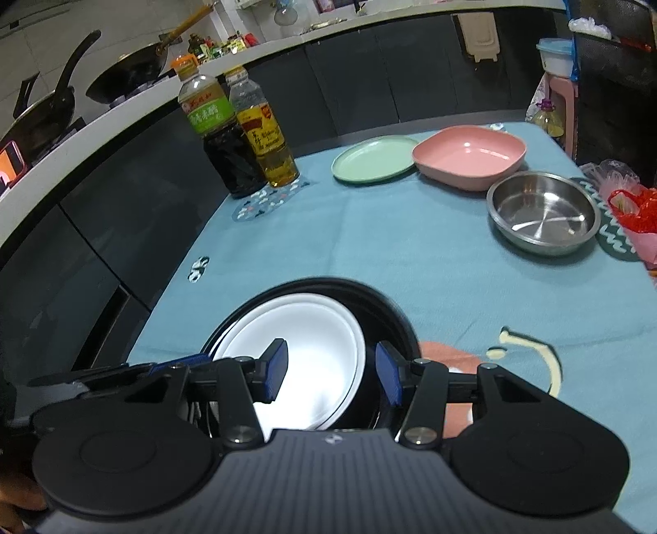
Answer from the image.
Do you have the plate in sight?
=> yes
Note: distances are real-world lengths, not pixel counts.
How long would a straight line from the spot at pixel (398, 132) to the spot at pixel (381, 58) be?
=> About 46.3 centimetres, straight-line.
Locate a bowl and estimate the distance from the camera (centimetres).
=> (381, 308), 17.8 centimetres
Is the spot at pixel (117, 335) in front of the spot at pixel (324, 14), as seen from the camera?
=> yes
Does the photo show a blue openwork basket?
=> no
